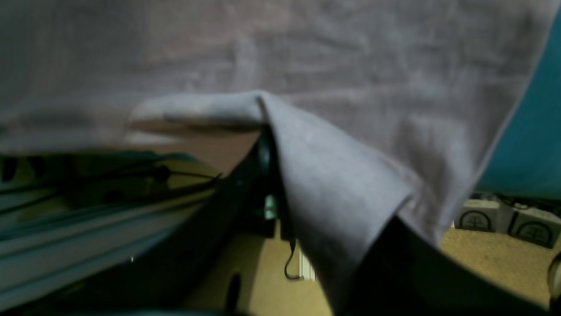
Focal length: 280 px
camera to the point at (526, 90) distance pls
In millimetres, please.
Approx. 110 mm
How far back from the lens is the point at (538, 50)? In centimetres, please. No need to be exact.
Approx. 11 cm
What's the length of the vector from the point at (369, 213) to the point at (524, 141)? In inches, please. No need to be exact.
Approx. 4 in
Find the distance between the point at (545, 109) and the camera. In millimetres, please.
Approx. 110 mm
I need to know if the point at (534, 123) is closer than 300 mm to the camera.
Yep
